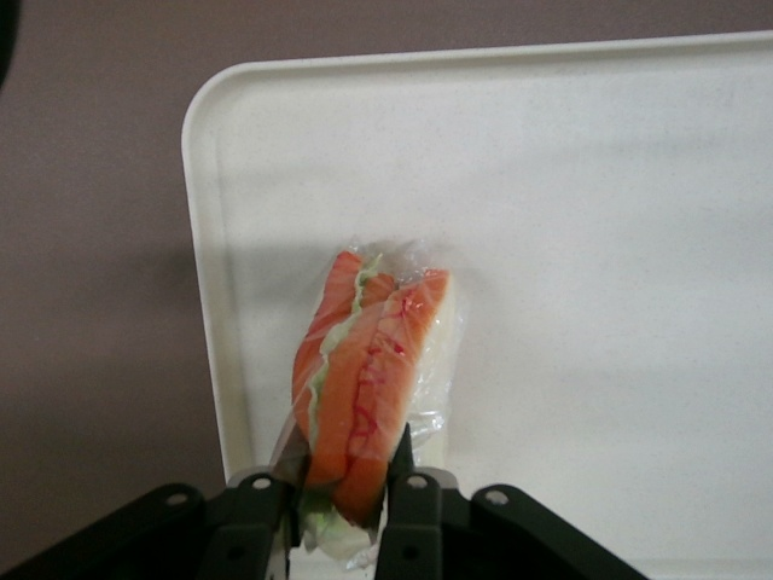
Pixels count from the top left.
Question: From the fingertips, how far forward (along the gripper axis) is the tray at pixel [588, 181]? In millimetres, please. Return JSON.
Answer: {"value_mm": 59}

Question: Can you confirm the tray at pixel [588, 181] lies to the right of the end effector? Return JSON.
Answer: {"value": true}

